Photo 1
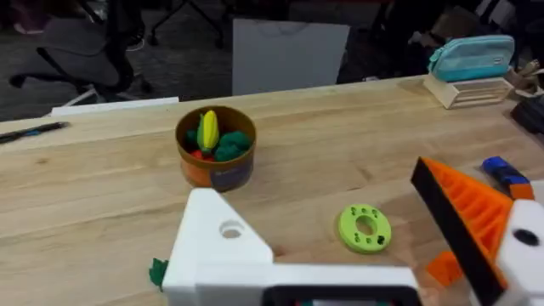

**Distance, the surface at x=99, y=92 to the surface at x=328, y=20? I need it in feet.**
roughly 4.1 ft

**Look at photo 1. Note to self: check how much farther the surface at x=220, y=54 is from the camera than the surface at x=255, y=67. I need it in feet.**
roughly 2.2 ft

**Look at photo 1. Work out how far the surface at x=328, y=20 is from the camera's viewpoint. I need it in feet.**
roughly 5.4 ft

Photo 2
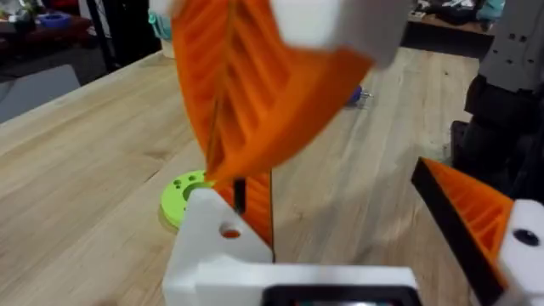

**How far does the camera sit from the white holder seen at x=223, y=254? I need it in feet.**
roughly 0.5 ft

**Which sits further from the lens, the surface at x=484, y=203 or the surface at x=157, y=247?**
the surface at x=157, y=247

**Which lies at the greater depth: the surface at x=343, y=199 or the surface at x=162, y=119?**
the surface at x=162, y=119

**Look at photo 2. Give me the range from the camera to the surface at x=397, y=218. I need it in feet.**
roughly 1.2 ft

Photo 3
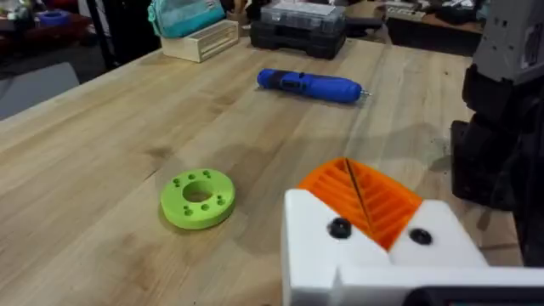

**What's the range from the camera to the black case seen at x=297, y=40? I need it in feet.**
roughly 2.6 ft

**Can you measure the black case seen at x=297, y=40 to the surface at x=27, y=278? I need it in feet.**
roughly 2.3 ft

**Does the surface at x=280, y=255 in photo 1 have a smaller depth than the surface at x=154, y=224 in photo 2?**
no

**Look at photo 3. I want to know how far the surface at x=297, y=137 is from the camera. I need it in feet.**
roughly 1.7 ft

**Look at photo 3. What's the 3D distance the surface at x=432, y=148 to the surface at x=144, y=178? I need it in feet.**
roughly 1.4 ft

